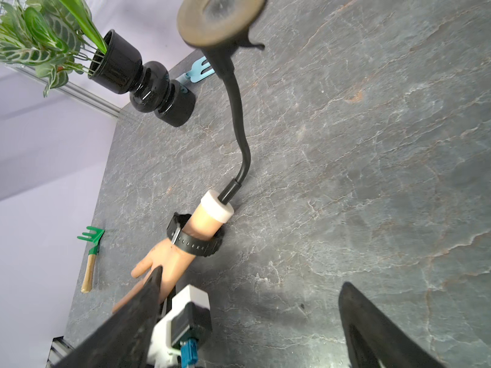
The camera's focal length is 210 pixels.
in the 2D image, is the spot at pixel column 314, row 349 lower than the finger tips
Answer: Yes.
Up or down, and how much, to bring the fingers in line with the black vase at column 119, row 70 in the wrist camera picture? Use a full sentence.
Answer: According to the wrist camera, the black vase sits relative to the claw's center line at 8.5 cm up.
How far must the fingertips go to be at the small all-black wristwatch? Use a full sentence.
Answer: Right now, the small all-black wristwatch is 18.5 cm from the gripper tips.
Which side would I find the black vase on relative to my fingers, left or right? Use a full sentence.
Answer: To center on the black vase, the arm must translate left.
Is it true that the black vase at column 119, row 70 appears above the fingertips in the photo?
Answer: Yes.
